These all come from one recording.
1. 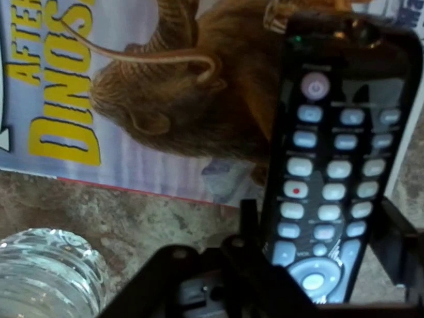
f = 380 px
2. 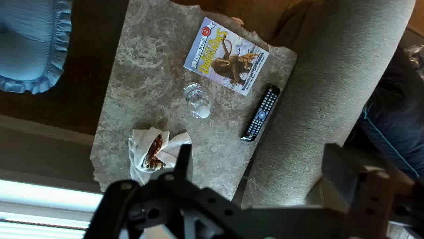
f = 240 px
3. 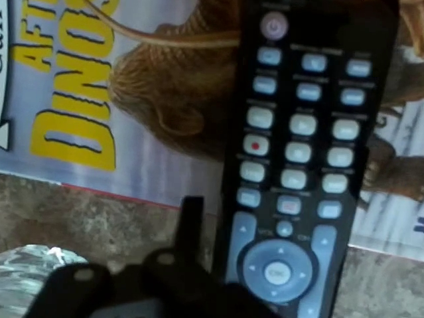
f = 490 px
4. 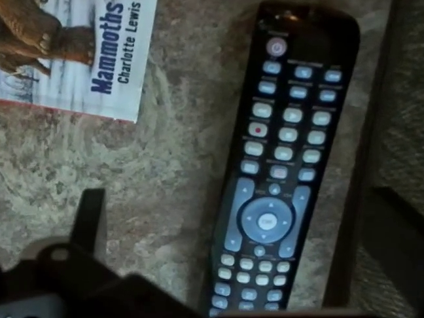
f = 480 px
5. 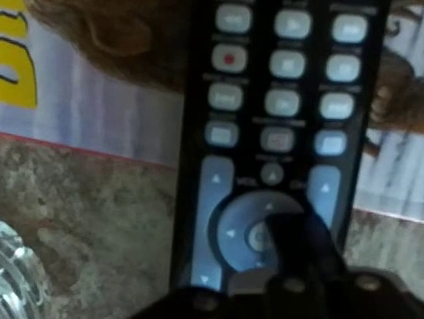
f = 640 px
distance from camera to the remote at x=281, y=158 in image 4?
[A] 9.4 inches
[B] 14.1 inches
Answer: A
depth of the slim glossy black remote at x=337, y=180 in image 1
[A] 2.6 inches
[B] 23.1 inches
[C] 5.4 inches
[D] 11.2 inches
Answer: C
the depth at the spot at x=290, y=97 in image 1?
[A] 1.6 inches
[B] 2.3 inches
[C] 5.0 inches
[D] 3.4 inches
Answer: C
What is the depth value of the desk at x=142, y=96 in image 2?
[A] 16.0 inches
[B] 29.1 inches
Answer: B
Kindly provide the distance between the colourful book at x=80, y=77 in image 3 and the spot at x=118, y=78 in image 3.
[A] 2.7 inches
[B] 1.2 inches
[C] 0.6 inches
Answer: C
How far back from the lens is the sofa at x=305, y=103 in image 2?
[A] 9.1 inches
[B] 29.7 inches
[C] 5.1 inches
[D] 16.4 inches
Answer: B
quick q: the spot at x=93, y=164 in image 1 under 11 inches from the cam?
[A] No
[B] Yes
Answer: B
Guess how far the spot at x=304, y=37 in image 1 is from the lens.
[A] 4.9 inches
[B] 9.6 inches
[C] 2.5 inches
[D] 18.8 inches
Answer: A
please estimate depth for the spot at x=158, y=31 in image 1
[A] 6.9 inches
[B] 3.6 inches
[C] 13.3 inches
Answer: A
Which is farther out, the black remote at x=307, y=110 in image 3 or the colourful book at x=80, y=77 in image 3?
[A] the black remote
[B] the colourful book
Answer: B
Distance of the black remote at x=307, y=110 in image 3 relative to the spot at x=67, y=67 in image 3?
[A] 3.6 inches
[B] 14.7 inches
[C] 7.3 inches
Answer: A
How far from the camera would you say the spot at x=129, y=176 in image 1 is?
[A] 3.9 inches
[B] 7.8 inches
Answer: B
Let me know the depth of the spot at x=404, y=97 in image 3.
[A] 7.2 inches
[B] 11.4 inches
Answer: A
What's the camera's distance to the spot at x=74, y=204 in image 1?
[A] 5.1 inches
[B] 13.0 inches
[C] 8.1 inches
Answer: C
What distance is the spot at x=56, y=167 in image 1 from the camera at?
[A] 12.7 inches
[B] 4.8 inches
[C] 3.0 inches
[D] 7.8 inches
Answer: D
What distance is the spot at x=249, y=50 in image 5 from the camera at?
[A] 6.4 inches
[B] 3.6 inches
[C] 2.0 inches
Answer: A
